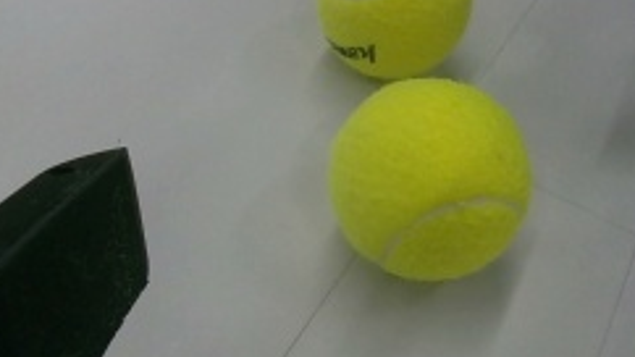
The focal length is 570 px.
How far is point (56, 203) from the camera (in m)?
0.07
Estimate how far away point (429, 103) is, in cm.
16.6
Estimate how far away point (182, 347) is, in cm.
18.0
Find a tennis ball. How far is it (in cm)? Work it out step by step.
Location: (429, 177)
Edge pixels: (329, 179), (528, 179)
Size in pixels = 528 - 329 = 199 px
Real size ~ 6.1 cm
Depth = focal length * real size / size in pixels = 570 * 6.1 / 199 = 17.5 cm
